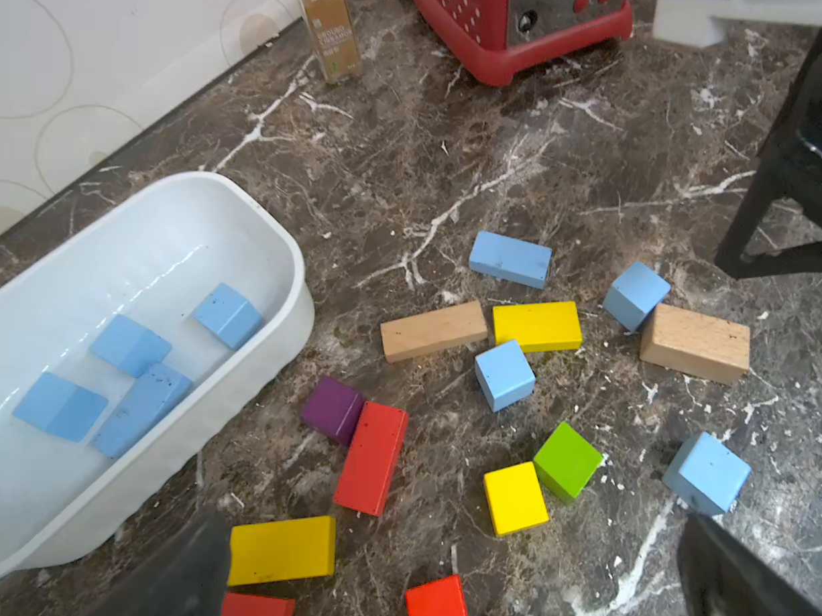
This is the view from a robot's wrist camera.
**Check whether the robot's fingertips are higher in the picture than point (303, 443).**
no

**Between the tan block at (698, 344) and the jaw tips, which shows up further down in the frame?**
the jaw tips

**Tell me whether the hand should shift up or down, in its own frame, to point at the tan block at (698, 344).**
down

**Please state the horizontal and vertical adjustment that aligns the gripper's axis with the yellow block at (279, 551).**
left 10.2 centimetres, down 16.3 centimetres

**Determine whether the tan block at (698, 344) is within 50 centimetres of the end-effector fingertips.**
yes

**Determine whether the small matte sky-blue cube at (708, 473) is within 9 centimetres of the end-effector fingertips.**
no

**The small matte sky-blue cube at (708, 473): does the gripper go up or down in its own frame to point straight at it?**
down

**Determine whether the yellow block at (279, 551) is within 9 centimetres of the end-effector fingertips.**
no

